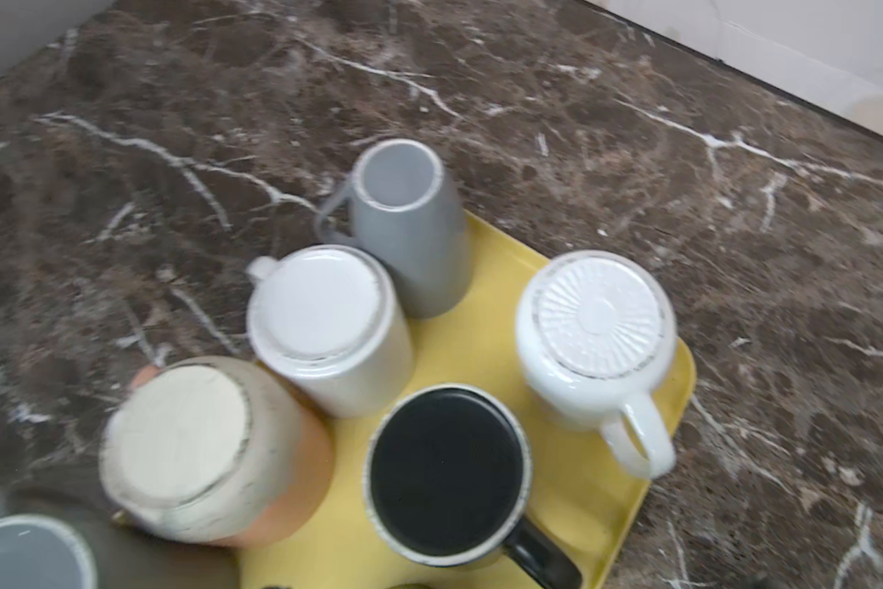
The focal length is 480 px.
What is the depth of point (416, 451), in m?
0.228
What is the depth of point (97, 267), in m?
0.373
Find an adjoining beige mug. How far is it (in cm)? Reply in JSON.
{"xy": [215, 454], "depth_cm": 22.4}
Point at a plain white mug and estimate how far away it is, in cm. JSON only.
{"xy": [596, 330], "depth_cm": 26.3}
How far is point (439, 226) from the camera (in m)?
0.293
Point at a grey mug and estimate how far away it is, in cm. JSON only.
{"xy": [408, 222], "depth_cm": 28.0}
